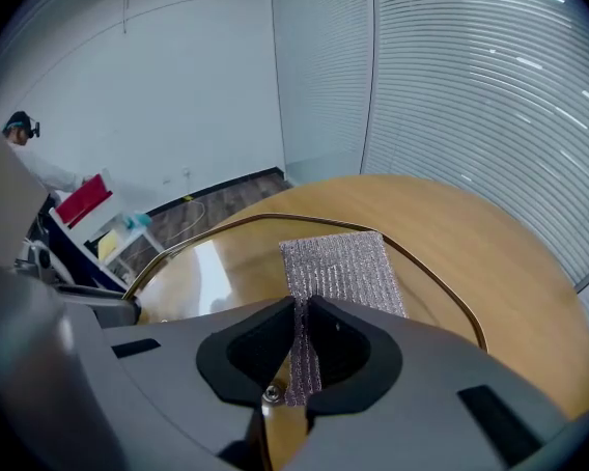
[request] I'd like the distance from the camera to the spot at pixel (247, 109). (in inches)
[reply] approximately 48.3 inches
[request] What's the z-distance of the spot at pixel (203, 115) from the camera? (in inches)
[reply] approximately 45.3 inches
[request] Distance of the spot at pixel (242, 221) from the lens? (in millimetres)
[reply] approximately 259 millimetres
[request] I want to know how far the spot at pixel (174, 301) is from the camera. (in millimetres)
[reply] approximately 166 millimetres
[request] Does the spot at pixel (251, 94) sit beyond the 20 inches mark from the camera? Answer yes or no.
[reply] yes
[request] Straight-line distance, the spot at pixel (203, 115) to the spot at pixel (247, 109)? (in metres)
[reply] approximately 0.433 metres
